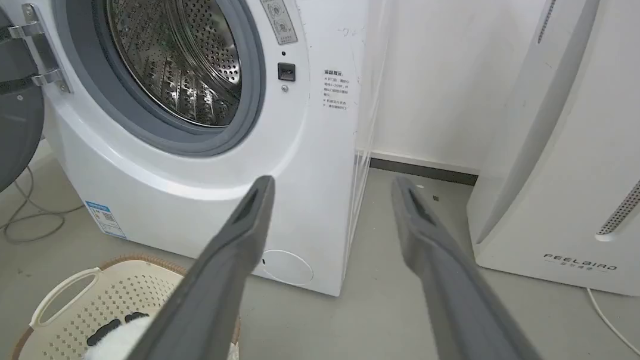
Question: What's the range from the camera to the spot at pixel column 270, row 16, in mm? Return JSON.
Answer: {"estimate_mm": 338}

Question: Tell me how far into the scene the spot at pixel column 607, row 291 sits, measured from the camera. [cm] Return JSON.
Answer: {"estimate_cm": 65.5}

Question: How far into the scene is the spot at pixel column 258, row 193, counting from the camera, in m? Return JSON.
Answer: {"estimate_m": 0.102}

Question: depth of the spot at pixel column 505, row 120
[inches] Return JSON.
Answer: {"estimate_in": 24.5}

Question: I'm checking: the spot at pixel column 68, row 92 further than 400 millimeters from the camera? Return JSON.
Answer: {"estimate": true}

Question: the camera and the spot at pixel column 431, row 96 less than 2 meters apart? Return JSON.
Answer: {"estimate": true}

